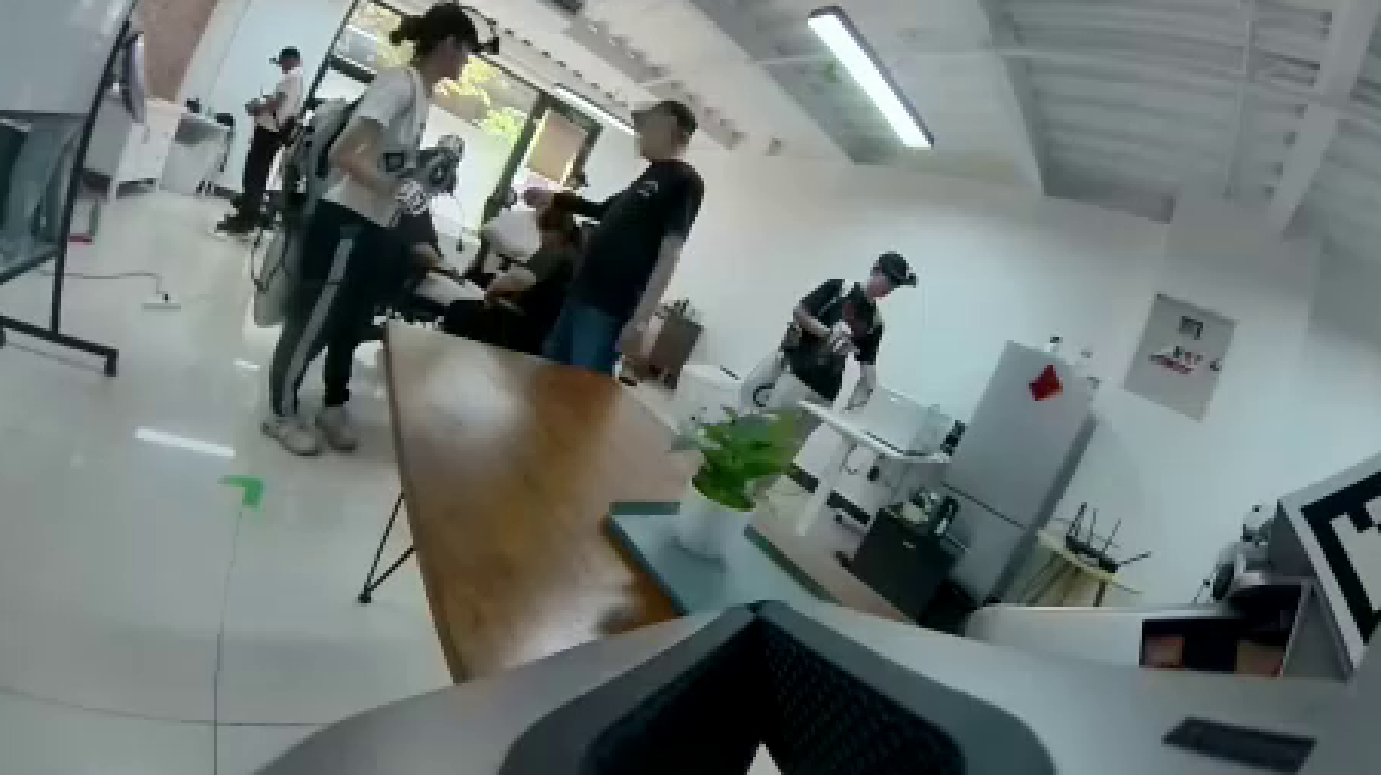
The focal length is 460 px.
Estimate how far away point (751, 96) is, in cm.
422.5
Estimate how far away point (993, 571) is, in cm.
224.1
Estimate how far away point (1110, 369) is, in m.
2.596
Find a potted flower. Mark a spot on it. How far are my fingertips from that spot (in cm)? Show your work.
Where the fingertips would meet: at (793, 584), depth ≈ 11.0 cm
Potted flower: at (745, 451), depth ≈ 58.3 cm
Ahead = object depth − fingertip depth = 58.3 − 11.0 = 47.3 cm
Right of the fingertips ≈ -2.9 cm
Down from the fingertips ≈ 4.9 cm
Total distance = √(ahead² + right² + down²) = √(47.3² + (-2.9)² + 4.9²) = 47.6 cm
